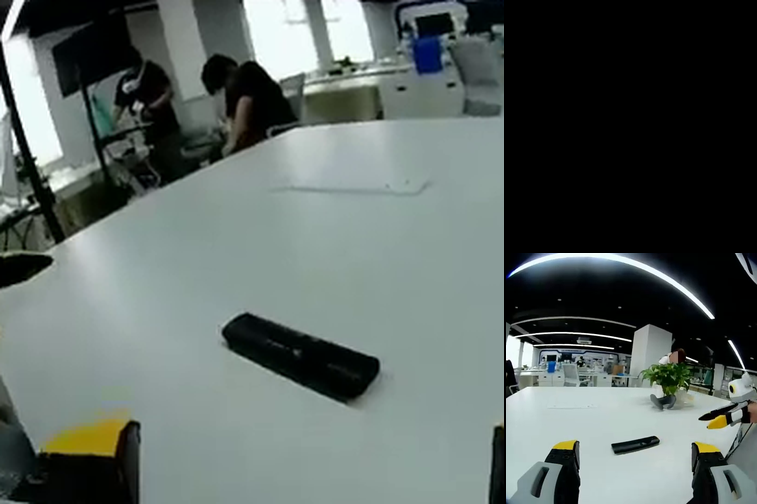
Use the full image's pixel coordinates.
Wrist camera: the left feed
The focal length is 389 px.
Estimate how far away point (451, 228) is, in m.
0.446
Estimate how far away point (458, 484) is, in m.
0.173
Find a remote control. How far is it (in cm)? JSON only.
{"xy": [301, 355], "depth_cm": 28.8}
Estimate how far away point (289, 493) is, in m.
0.193
